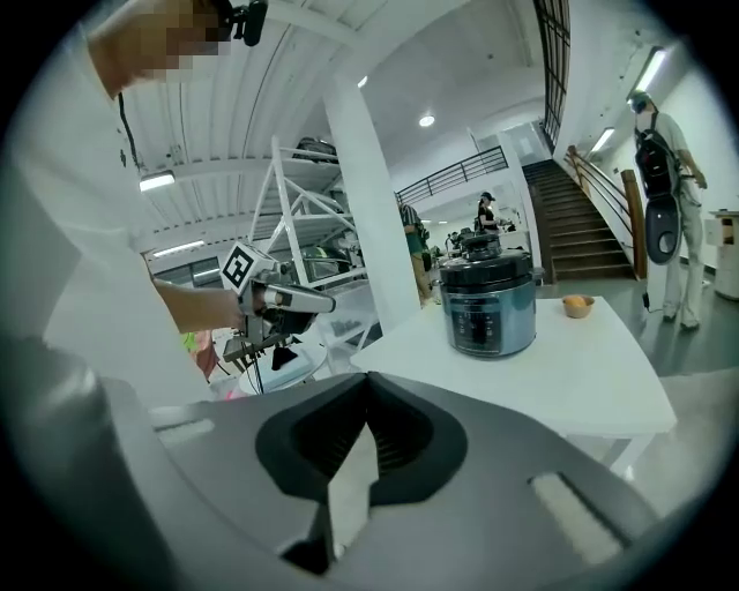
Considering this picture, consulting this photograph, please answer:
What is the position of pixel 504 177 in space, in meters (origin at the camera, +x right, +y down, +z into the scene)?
(4.232, -3.588, 4.198)

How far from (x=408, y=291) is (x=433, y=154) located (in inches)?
267.20

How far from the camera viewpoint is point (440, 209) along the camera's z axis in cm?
624.1

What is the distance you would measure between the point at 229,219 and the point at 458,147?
287.79 inches

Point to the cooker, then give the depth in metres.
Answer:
[489,303], 0.316 metres

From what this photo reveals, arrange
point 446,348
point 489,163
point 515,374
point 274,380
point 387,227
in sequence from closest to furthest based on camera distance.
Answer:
point 515,374 < point 446,348 < point 274,380 < point 387,227 < point 489,163

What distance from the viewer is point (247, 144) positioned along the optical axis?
4.953 feet

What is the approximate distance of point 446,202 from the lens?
228.65 inches

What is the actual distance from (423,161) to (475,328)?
24.436 feet

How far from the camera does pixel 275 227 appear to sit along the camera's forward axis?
211.1 cm

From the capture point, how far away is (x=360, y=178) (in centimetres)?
104.0

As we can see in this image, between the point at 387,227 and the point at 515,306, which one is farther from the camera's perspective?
the point at 387,227

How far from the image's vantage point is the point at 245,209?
3.178 metres

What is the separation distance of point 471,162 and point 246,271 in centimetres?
727.1

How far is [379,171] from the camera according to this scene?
1.083 meters

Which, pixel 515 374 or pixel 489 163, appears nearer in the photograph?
pixel 515 374

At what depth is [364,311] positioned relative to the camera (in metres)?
1.318

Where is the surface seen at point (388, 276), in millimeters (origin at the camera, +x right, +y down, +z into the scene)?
(114, -87, 1145)
